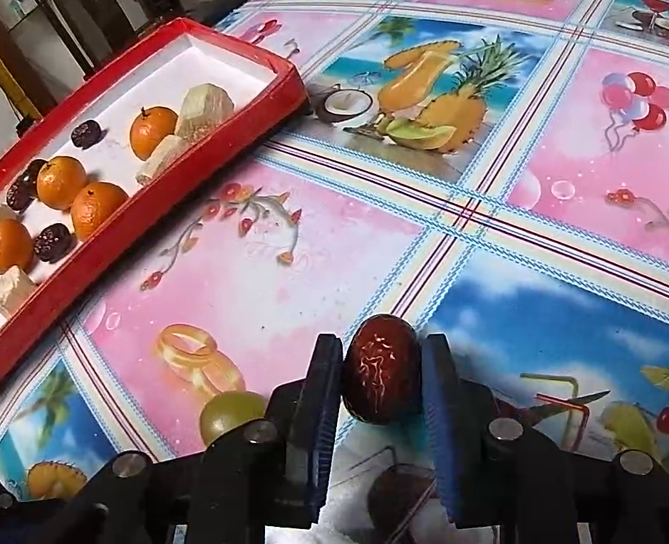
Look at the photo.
Prompt: Where along the depth axis is the spot at pixel (474, 254), counting from the camera?
[1] 4 cm
[2] 8 cm
[3] 15 cm
Response: [3]

Prompt: Which of the spot at pixel (642, 310) and the spot at pixel (233, 323) is at the greater distance from the camera?
[1] the spot at pixel (642, 310)
[2] the spot at pixel (233, 323)
Response: [2]

Prompt: Tell me the distance from the viewpoint to the spot at pixel (60, 357).
[1] 80 cm
[2] 40 cm
[3] 162 cm
[4] 20 cm
Response: [4]

Prompt: In the actual world, the spot at pixel (474, 254) is how far from the spot at pixel (642, 310)?
[1] 32 cm
[2] 19 cm
[3] 6 cm
[4] 11 cm
Response: [3]

Prompt: depth check: the spot at pixel (480, 399) vs the spot at pixel (529, 73), which is farther
[1] the spot at pixel (529, 73)
[2] the spot at pixel (480, 399)
Response: [1]

Prompt: Tell me the distance between the camera and the spot at pixel (461, 344).
[1] 4 cm
[2] 14 cm
[3] 8 cm
[4] 24 cm
Response: [2]

